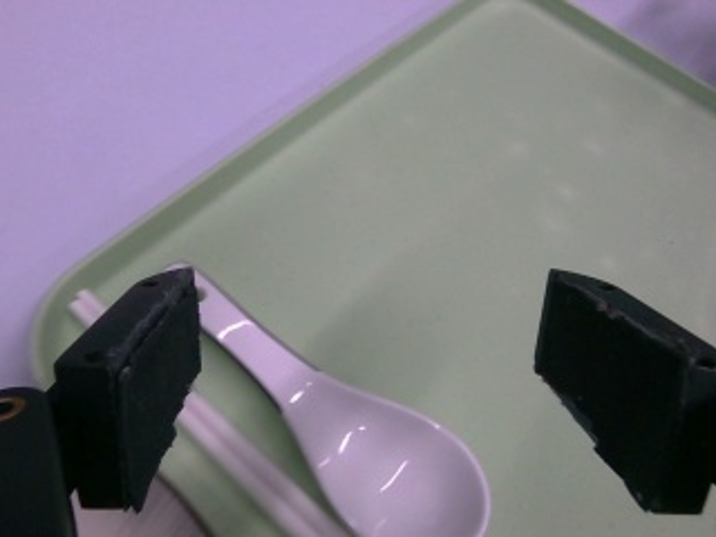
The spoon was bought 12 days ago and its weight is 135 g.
### How far away does the spoon located at (x=345, y=430) sit from the point where this was shot? [cm] Round it. Number only.
17

### Work out how far point (x=464, y=325) is from the camera's viewpoint. [cm] Round it. Number only.
20

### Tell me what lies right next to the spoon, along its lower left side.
Thin pale sticks, like chopsticks

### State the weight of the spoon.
The spoon weighs 135 g.

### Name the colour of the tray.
Pale green

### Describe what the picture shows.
A glossy pale spoon and thin pale sticks like chopsticks lie on a light green tray on a lavender surface, with dark gripper fingers at either side.

